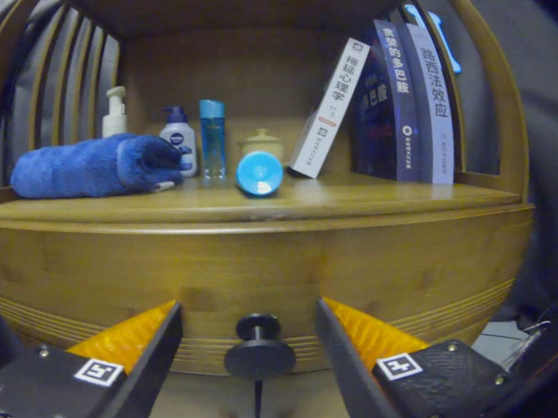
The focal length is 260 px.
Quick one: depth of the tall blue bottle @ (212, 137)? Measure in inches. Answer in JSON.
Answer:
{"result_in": 15.3}
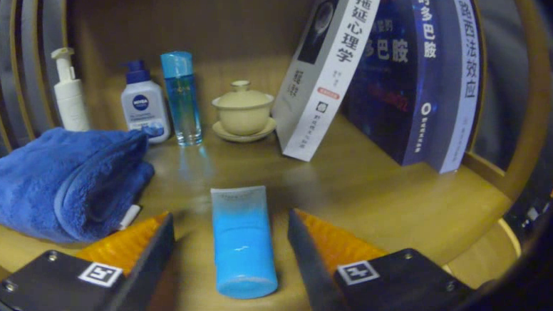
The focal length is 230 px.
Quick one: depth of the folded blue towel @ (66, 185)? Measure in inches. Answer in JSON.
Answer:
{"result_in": 4.2}
